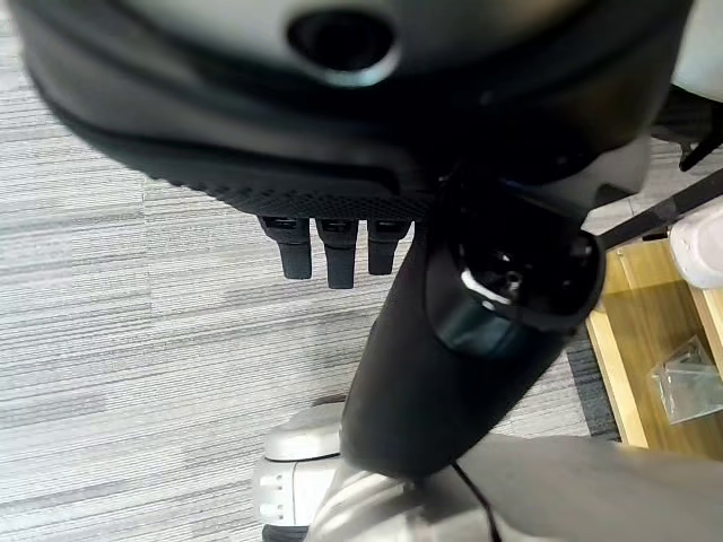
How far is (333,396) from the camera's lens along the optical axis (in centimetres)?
55.4

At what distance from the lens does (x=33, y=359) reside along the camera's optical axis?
51.1 cm

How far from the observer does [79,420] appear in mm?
506

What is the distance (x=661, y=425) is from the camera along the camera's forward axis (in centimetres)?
51.0

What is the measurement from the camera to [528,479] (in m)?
0.08

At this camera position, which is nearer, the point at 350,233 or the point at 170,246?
the point at 350,233

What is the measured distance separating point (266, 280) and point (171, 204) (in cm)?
20.4

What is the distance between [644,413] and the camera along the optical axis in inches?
20.11

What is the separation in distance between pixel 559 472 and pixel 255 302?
0.53 metres

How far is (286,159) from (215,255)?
22.53 inches

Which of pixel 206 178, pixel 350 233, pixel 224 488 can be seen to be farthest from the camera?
pixel 224 488

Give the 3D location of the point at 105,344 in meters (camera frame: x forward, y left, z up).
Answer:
(0.526, 0.419, -0.092)

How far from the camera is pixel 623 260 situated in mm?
534

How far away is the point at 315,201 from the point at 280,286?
522mm

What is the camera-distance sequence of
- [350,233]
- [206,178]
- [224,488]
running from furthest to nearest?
1. [224,488]
2. [350,233]
3. [206,178]

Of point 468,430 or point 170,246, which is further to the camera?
point 170,246

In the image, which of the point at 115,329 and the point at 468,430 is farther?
the point at 115,329

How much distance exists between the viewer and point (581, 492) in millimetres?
76

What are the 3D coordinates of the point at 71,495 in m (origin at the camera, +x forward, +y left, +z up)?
(0.490, 0.444, -0.305)

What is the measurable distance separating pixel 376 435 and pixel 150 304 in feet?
1.95

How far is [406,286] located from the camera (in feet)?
0.20

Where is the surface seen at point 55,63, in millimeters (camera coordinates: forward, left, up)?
(43, 41, 28)

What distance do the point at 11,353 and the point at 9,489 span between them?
0.20 meters
